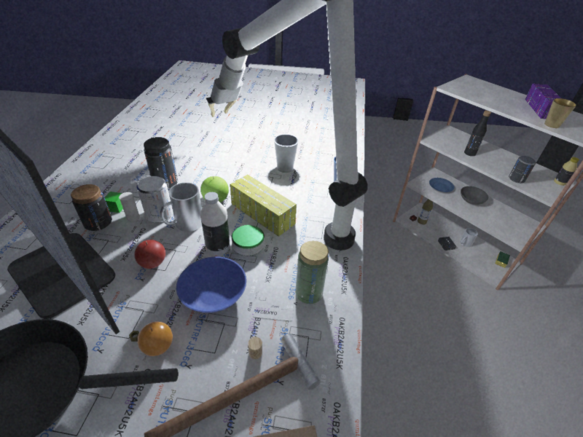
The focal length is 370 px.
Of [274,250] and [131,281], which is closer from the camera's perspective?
[131,281]

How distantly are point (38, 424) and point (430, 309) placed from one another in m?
1.715

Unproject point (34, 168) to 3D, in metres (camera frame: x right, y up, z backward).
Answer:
(-0.301, 0.059, -0.428)

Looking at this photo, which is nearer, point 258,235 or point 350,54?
point 350,54

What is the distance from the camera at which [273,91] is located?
1.693 meters

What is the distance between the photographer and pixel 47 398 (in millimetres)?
655

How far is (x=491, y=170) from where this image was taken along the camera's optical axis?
179.2 cm

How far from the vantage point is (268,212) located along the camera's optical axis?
0.963m

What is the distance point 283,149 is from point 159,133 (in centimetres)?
52.9

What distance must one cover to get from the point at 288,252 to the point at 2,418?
637mm

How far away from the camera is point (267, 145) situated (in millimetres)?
1337

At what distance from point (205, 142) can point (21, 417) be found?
95.2 centimetres

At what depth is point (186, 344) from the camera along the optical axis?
0.747 metres

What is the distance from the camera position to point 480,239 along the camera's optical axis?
2.272 m

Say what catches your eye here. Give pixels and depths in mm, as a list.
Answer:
- bottle [215,225]: 861 mm
- monitor [38,263]: 874 mm
- hammer [242,390]: 659 mm
- card [273,309]: 817 mm

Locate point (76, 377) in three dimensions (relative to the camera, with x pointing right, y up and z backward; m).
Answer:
(-0.402, -0.298, -0.684)

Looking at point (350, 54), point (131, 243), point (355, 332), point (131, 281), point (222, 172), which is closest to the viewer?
point (350, 54)

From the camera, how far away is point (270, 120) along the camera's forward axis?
58.27 inches
